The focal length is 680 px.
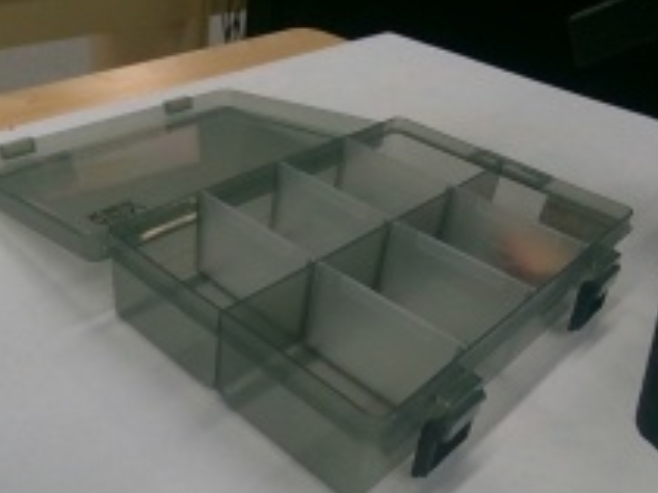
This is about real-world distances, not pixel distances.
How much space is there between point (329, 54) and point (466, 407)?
1.442 ft

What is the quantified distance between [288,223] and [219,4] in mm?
1759

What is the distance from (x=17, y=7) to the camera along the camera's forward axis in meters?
1.506

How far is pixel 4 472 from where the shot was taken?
0.197 meters

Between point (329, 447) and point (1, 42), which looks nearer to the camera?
point (329, 447)

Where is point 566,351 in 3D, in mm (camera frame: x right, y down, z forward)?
(98, 45, 299)

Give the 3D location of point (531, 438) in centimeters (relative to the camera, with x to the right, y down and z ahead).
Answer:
(7.2, 6.9, 25.2)

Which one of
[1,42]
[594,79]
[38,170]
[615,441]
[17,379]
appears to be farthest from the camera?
[1,42]

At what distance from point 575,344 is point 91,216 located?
22.4 cm

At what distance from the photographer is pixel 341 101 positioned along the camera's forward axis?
0.510 metres

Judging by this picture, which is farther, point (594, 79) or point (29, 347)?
point (594, 79)

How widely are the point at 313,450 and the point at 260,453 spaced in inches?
0.81

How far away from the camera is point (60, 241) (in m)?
0.273

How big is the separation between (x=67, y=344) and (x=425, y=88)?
15.12 inches

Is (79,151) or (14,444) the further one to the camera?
(79,151)

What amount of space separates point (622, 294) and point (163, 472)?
23.7 centimetres

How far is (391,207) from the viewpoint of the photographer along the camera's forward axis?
0.341m

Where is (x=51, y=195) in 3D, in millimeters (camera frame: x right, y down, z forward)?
(-140, -26, 328)

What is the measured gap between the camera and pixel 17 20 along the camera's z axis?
4.975ft

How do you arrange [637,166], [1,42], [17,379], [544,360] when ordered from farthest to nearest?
[1,42]
[637,166]
[544,360]
[17,379]

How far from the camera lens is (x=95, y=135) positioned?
387 mm

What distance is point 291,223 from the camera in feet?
1.052

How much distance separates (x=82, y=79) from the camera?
1.756ft
